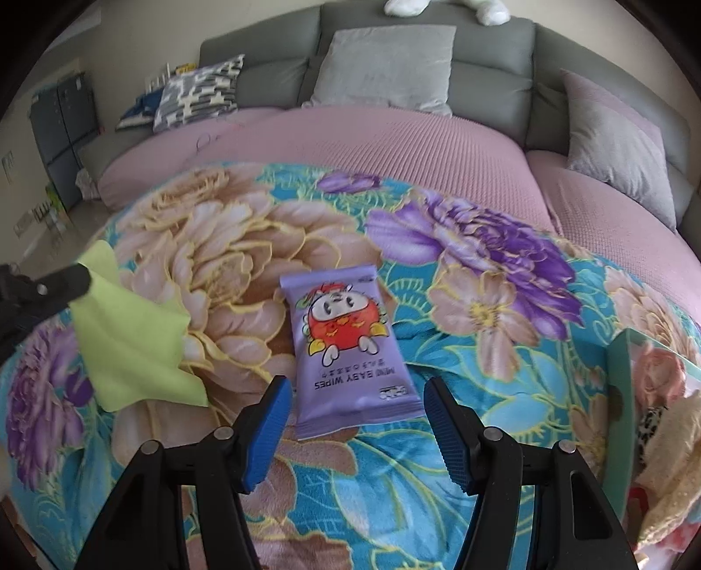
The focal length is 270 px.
Distance of the point at column 574, row 397 from camera < 7 cm? True or false? Answer: False.
Would you say the point at column 393, row 327 sits under 36 cm away from the camera? True or false? Answer: True.
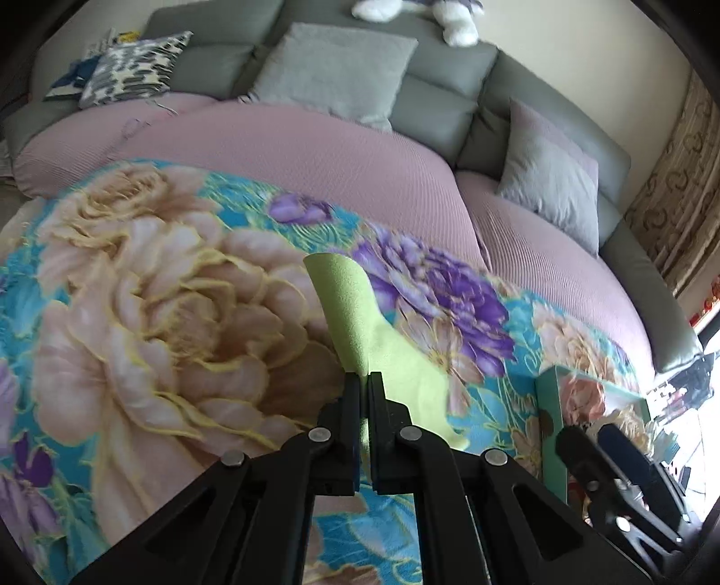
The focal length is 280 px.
Distance of the point at column 532, row 281 from camera < 67 cm? True or false? Answer: True.
Would you say the point at column 550, row 281 sits under 20 cm away from the camera? True or false? Answer: False.
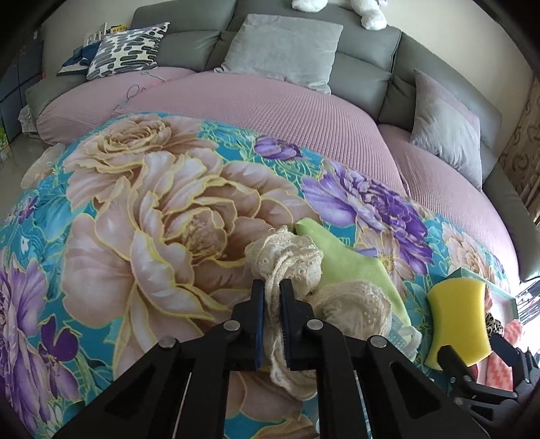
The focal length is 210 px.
Distance of the point at column 393, row 195 from camera < 12 cm? True or false? Answer: False.
Would you say the point at column 355, row 347 sits under 3.8 cm away from the camera? True or false? Answer: False.
